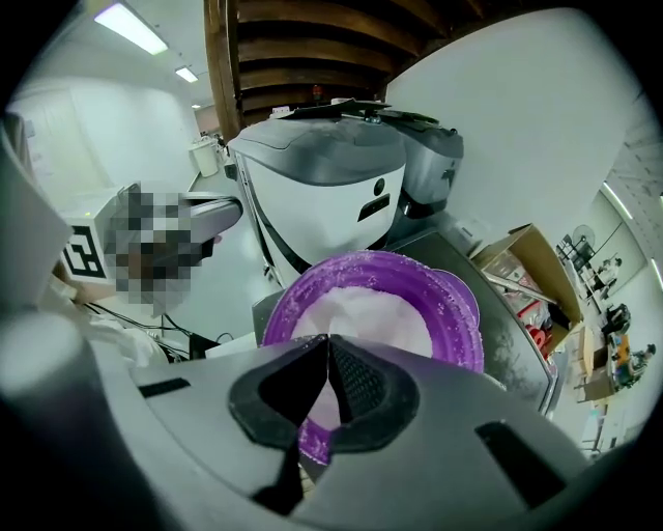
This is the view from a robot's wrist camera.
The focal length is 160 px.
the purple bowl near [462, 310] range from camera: 109 mm.
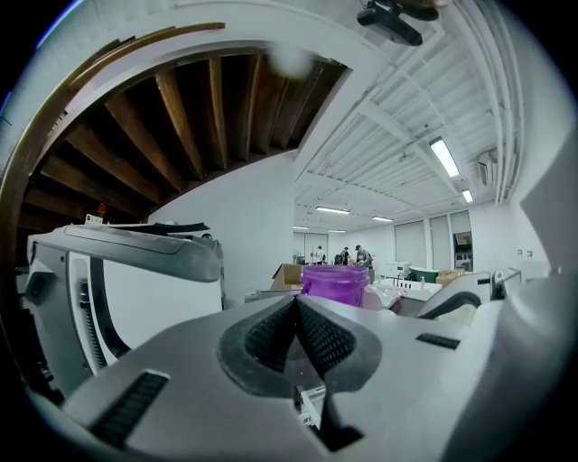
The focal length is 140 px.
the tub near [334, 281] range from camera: 249 mm.
